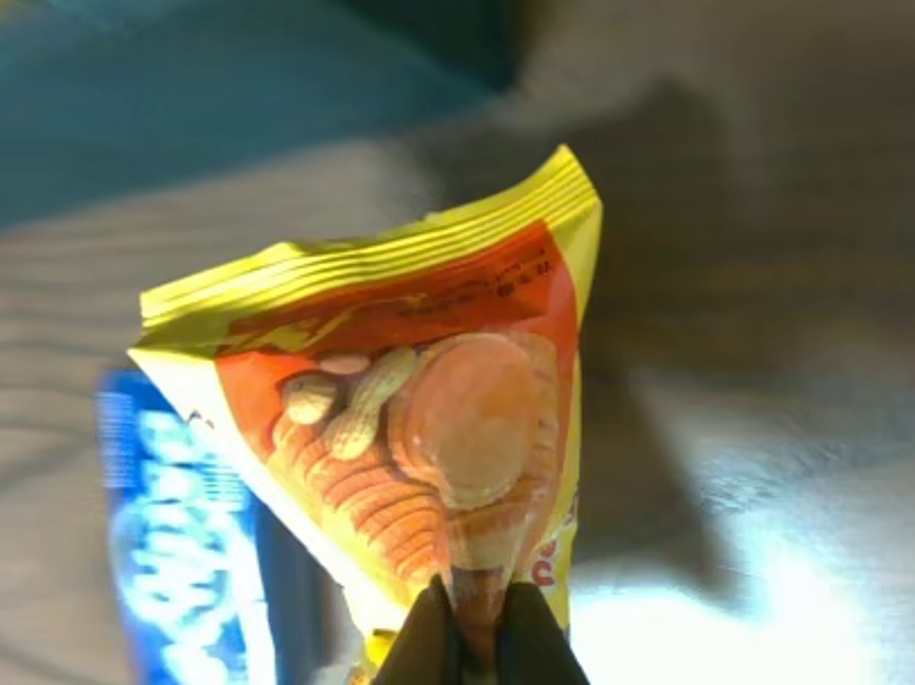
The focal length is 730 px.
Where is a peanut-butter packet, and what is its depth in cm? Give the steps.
Position in the image: (372, 359)
Edges: (353, 243), (493, 662)
Apparent size = sqrt((493 - 353)^2 + (662 - 243)^2) = 442 px
Physical size: about 5.7 cm
Depth = focal length * physical size / apparent size = 730 * 5.7 / 442 = 9.4 cm
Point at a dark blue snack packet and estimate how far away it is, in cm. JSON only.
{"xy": [217, 582], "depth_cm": 15.1}
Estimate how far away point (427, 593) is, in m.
0.09
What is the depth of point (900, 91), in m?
0.11
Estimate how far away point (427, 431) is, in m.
0.09
